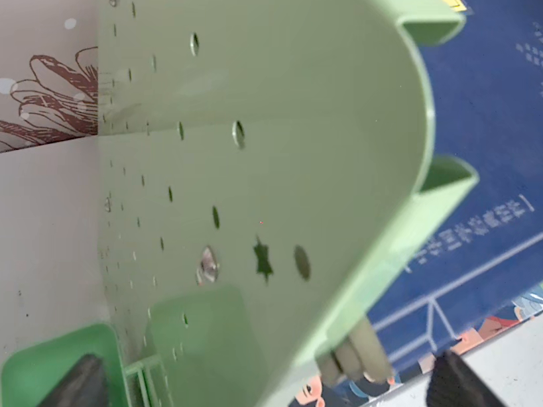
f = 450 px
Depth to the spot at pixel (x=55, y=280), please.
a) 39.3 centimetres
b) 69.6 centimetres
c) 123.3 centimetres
a

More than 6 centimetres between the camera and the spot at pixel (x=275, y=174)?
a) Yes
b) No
a

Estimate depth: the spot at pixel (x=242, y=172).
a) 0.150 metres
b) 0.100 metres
b

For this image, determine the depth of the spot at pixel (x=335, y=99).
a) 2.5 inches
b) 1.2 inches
a

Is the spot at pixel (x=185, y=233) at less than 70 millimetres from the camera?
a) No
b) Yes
a

